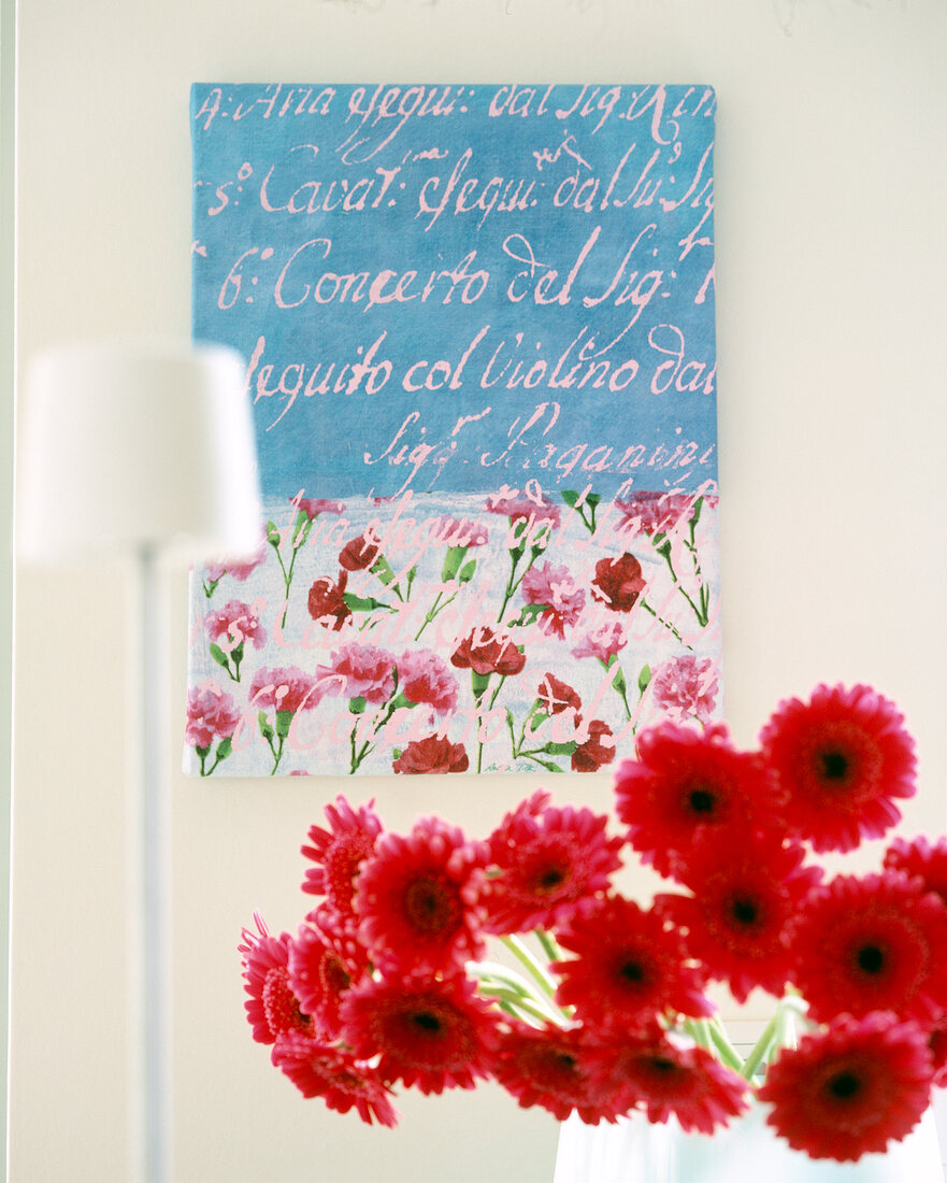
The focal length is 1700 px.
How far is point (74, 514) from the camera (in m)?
1.380
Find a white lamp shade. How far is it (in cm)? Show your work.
Location: (138, 453)
Endpoints: (22, 456), (253, 451)
Size in pixels = √((253 − 22)² + (456 − 451)²) = 231 px
True size ≈ 19.0 cm
Depth = focal length × true size ÷ size in pixels = 1700 × 19.0 ÷ 231 = 139.8 cm
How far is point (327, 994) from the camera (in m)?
1.391
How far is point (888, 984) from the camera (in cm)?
130.8
